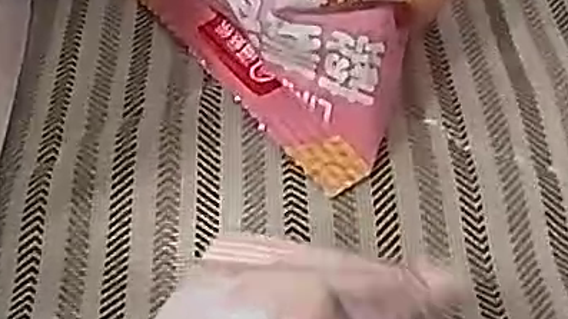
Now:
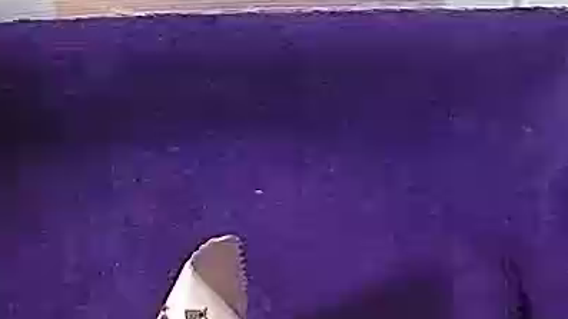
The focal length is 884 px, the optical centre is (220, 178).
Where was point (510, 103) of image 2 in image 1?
out of view
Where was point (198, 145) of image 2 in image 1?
out of view
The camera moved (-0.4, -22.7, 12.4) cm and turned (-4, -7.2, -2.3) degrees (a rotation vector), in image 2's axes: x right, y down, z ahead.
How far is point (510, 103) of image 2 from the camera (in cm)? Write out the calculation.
In image 1: out of view, so can't triangulate
Depth ≈ 16.9 cm
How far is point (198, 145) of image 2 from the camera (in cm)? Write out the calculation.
In image 1: out of view, so can't triangulate
Depth ≈ 18.9 cm
